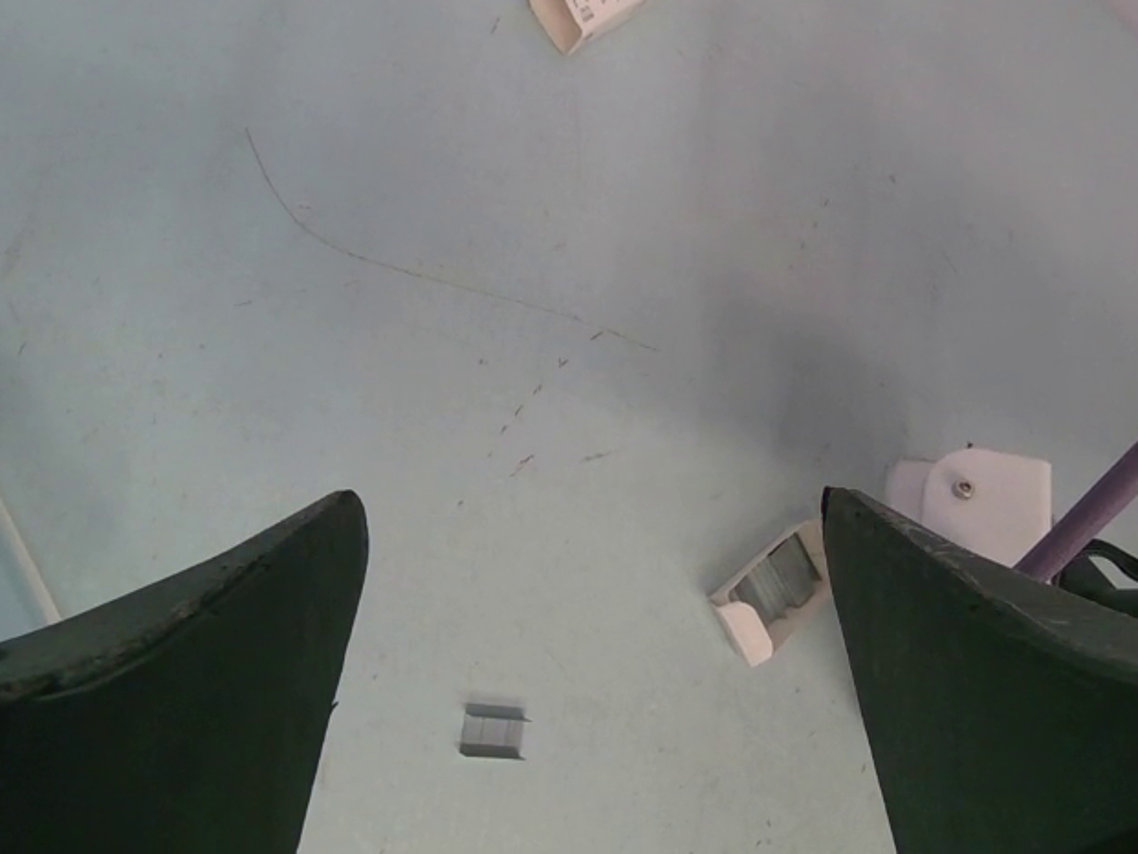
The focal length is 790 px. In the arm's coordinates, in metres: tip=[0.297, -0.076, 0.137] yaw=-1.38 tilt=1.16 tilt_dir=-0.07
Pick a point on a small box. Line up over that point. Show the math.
Small box: at (594, 11)
Spot straight below the gripper: (396, 540)
Gap right in the picture ≈ 0.060 m
Gap up in the picture ≈ 0.207 m
Picture right, in the arm's axes = (cos(yaw), sin(yaw)) = (cos(-1.38), sin(-1.38)) = (0.190, -0.982)
Picture up, in the arm's axes = (-sin(yaw), cos(yaw)) = (0.982, 0.190)
Move = gap right * picture right + gap up * picture up = 0.060 * (0.190, -0.982) + 0.207 * (0.982, 0.190) = (0.215, -0.020) m
Goal = tip + move = (0.297, -0.076) + (0.215, -0.020) = (0.512, -0.096) m
Length of the move = sqrt(0.215^2 + (-0.020)^2) = 0.216 m
Lined up before the move (within 0.02 m)? 0.216 >= 0.02, so no
